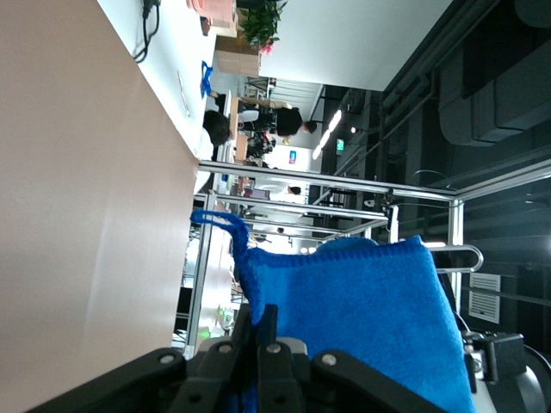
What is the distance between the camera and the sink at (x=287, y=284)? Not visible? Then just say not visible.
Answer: not visible
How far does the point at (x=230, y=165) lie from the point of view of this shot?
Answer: 141.0 cm.
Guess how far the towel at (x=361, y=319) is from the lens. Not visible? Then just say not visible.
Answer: 17.5 cm.
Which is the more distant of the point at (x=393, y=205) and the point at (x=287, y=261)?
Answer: The point at (x=393, y=205).
